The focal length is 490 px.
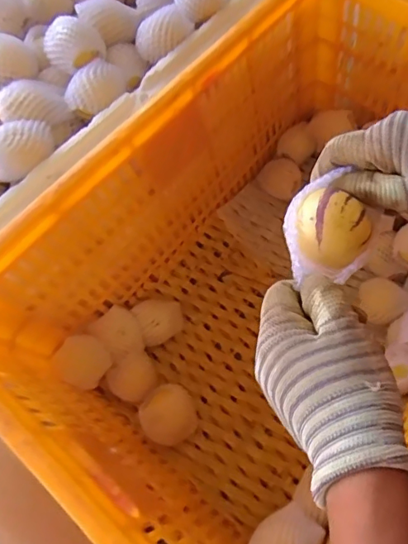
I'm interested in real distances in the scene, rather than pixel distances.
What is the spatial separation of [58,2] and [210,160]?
27.7 cm

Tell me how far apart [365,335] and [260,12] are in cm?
41.7

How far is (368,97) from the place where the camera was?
66.7 cm

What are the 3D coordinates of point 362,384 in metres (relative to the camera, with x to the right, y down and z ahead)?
(0.083, 0.056, 0.252)

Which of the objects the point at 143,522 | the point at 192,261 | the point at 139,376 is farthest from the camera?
the point at 192,261

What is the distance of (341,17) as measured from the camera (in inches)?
23.38

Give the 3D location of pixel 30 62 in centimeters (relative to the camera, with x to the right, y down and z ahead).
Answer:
(-19.9, -24.7, 57.2)

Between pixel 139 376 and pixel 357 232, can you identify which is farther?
pixel 139 376

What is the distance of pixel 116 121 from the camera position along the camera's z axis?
20.60 inches

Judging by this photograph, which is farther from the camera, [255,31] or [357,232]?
[255,31]

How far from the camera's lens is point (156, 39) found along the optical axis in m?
0.539

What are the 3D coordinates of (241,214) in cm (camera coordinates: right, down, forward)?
(6.2, -9.2, 75.4)

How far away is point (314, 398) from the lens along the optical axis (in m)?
0.262

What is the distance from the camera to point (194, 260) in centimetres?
76.1

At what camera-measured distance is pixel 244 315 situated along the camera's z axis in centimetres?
71.8

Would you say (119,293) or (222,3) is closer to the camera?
(222,3)

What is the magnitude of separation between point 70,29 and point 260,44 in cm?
21.8

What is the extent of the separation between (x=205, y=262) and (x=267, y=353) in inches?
18.63

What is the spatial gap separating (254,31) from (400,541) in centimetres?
50.3

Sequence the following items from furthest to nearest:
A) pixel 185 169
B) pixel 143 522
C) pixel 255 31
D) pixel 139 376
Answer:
pixel 139 376
pixel 185 169
pixel 255 31
pixel 143 522

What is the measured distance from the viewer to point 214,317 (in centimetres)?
72.5

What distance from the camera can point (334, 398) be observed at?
0.255 m

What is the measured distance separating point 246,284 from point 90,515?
0.399m
